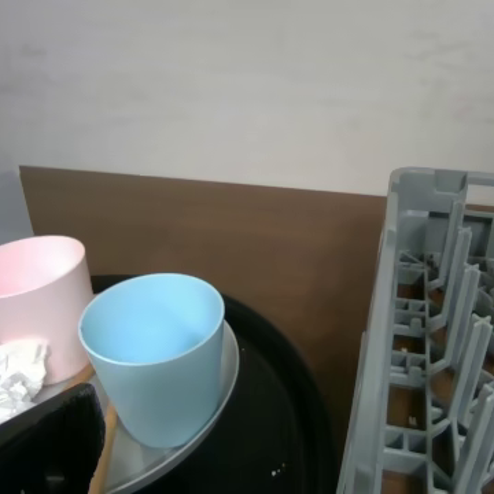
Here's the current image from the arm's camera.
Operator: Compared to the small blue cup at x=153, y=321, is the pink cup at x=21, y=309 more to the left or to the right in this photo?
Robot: left
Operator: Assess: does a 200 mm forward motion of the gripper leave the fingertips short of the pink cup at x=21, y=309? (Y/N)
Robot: N
